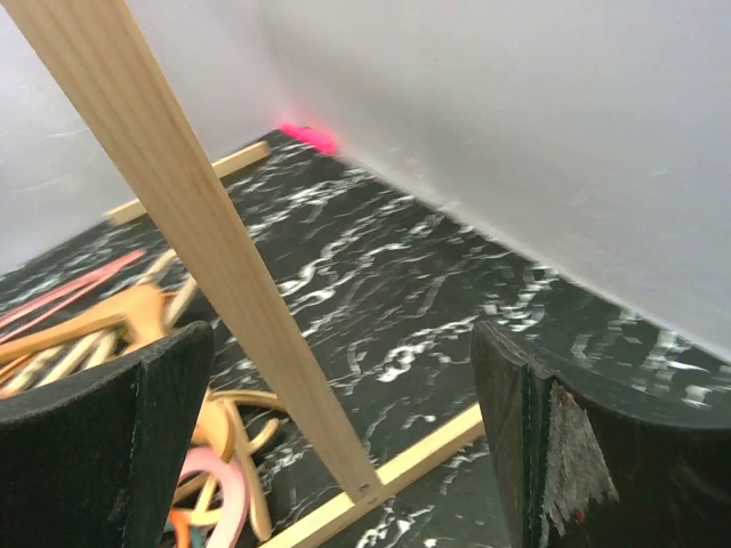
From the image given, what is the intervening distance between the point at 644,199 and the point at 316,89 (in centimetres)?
52.5

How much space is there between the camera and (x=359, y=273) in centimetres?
50.4

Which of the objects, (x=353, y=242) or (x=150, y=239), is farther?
(x=150, y=239)

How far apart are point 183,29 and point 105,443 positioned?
76.6 cm

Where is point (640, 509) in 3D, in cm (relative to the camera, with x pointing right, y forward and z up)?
(4.1, 6.6, -3.4)

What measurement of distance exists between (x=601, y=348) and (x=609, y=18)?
0.811ft

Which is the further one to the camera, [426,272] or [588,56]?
[426,272]

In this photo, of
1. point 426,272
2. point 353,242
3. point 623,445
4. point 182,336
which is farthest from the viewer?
point 353,242

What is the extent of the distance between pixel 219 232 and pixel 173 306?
334 mm

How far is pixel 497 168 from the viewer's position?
18.05 inches

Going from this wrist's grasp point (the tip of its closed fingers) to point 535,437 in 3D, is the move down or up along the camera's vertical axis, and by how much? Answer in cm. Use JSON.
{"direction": "down", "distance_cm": 1.8}

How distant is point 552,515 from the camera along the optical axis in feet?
0.295

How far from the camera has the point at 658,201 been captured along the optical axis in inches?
13.15

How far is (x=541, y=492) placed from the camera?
0.095m

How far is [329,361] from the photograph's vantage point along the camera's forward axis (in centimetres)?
42.6

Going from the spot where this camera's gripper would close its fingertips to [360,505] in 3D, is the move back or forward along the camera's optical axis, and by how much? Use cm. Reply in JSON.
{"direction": "forward", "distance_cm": 16.1}

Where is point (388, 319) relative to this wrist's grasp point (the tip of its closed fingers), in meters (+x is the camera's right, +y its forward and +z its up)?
(0.030, 0.298, -0.024)

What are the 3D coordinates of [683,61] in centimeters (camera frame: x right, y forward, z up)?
(19.8, 27.7, 13.5)

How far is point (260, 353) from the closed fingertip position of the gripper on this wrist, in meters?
0.057

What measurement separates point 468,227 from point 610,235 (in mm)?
165

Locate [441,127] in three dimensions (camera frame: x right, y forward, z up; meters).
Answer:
(0.084, 0.501, 0.169)

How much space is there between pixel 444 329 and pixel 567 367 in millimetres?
325

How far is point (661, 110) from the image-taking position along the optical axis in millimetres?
301

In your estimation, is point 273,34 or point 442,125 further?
point 273,34

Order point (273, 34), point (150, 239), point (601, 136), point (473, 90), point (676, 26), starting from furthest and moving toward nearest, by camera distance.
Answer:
point (273, 34)
point (150, 239)
point (473, 90)
point (601, 136)
point (676, 26)

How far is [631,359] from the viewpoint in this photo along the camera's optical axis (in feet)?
1.181

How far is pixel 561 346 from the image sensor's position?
0.382 meters
